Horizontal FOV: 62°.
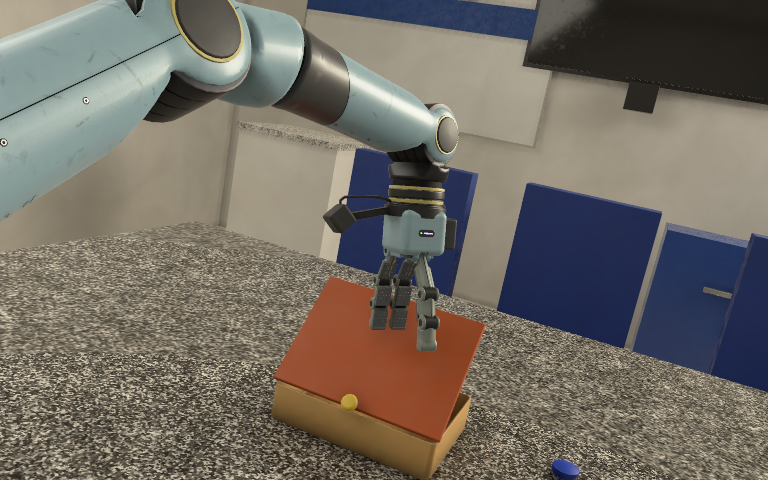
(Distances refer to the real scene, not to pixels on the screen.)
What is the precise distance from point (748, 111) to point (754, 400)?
287.9 centimetres

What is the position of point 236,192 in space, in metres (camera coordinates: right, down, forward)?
(-0.739, -0.238, 3.181)

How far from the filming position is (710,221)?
12.099 feet

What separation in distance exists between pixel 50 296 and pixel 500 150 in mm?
3385

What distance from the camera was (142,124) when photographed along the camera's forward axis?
4058 millimetres

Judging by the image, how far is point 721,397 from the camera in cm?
118.5

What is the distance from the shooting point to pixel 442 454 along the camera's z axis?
0.778 metres

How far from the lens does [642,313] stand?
10.899 ft

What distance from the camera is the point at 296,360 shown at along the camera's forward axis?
0.812m

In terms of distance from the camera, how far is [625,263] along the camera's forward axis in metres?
2.081

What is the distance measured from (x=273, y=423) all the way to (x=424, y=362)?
0.208 meters

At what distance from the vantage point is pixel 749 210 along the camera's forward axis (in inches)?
141.84

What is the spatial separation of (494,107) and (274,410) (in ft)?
11.457

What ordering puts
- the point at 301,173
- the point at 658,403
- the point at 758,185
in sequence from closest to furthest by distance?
the point at 658,403
the point at 301,173
the point at 758,185

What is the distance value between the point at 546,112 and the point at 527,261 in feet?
6.667

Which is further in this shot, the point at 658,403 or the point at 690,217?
the point at 690,217

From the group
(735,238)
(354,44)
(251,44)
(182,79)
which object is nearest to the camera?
(182,79)

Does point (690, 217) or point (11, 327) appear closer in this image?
point (11, 327)

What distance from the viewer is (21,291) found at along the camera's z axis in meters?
1.062

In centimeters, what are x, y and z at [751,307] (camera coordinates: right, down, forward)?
(110.4, 20.3, 190.9)

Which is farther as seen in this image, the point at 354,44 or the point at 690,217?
the point at 354,44

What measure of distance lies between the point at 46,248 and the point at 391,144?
3.145ft

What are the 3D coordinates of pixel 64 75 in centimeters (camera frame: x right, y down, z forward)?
(-17.7, -9.1, 35.3)
